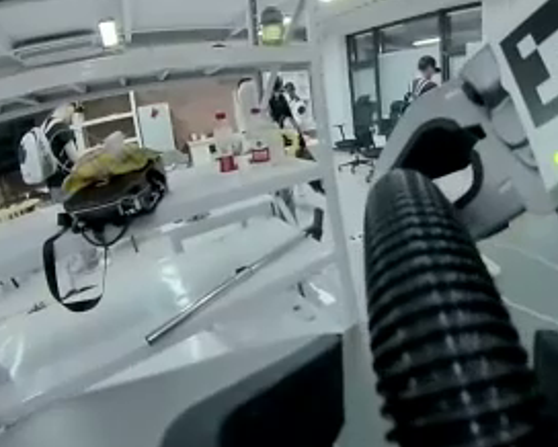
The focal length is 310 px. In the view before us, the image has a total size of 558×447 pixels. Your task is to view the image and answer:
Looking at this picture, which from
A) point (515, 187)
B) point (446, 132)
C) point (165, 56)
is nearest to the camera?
point (515, 187)

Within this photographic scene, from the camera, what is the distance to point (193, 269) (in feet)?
4.63

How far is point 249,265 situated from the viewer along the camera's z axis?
1.30 meters

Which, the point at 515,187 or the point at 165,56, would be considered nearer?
the point at 515,187

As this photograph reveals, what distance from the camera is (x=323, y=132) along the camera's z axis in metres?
1.13

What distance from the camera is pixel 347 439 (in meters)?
0.92

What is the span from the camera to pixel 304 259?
1.30 m

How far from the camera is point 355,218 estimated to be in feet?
10.45

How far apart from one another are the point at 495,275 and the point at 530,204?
1.57 m

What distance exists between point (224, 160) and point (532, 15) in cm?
107.1

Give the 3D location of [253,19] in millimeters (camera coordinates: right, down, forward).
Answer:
(-201, -974, 1434)

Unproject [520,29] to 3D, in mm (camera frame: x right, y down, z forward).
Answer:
(97, -88, 91)

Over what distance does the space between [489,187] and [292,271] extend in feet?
3.66

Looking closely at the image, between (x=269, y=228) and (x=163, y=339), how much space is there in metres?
0.75

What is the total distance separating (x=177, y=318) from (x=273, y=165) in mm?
625

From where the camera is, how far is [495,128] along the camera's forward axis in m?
0.13

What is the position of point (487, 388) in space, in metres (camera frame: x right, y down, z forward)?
(0.057, 0.054, 0.075)

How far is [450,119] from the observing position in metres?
0.16

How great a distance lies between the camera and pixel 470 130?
0.15m

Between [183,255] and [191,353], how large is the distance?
0.53 meters

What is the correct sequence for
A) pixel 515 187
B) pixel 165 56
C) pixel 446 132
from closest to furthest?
pixel 515 187 < pixel 446 132 < pixel 165 56

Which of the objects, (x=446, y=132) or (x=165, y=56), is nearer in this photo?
(x=446, y=132)
